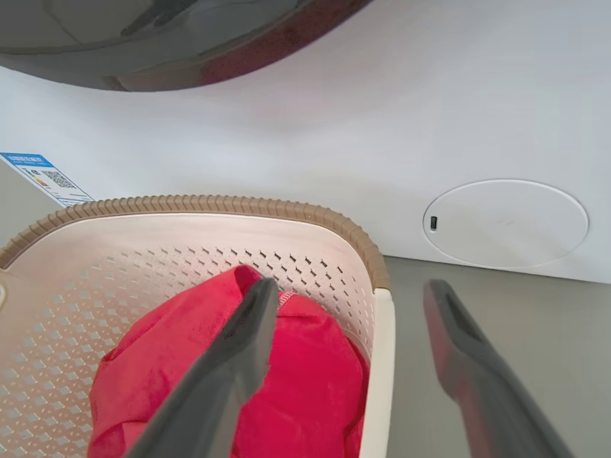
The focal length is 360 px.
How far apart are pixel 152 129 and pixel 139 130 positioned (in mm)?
16

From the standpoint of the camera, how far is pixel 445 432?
27.2 centimetres

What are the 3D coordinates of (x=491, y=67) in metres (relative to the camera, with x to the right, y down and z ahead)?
(0.096, -0.084, 0.183)

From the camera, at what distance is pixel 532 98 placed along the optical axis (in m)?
0.191

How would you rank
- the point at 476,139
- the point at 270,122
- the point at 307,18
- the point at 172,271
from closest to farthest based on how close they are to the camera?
the point at 307,18 → the point at 476,139 → the point at 270,122 → the point at 172,271

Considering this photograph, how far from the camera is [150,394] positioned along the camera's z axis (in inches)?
10.57

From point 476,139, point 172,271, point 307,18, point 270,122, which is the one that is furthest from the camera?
point 172,271

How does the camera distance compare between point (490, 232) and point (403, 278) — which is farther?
point (403, 278)

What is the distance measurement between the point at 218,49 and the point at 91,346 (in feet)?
0.835

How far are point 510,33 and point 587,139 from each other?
0.289 ft

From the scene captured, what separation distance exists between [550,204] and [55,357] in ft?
1.278

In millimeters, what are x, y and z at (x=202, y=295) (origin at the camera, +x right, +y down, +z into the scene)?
(-83, 55, 304)

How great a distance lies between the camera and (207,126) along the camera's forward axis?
29.7 cm

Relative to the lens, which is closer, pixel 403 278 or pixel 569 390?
pixel 569 390

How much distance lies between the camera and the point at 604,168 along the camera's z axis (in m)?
0.213

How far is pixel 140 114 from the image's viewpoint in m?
0.305

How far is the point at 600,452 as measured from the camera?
23.2cm

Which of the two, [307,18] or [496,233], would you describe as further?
[496,233]

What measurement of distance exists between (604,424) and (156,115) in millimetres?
425

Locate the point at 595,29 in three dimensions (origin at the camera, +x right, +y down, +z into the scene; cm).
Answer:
(13.0, -9.1, 15.2)

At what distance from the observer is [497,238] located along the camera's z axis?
0.302 metres

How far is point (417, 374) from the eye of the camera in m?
0.303

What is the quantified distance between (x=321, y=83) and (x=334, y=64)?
0.053ft
